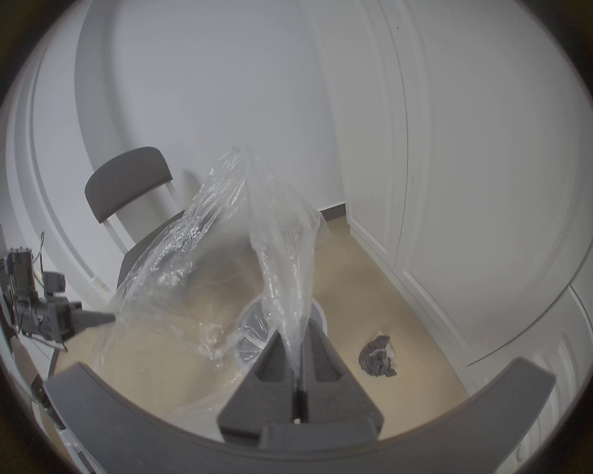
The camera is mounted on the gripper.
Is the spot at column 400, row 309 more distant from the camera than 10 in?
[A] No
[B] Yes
[B]
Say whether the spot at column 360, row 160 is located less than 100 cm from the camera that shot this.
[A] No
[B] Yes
[B]
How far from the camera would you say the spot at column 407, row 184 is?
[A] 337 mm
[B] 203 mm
[A]
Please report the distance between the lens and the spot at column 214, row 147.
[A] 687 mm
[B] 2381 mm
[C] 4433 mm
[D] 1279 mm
[A]
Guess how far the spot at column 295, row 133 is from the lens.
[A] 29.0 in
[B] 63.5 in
[A]
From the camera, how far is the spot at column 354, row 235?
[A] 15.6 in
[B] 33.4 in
[B]
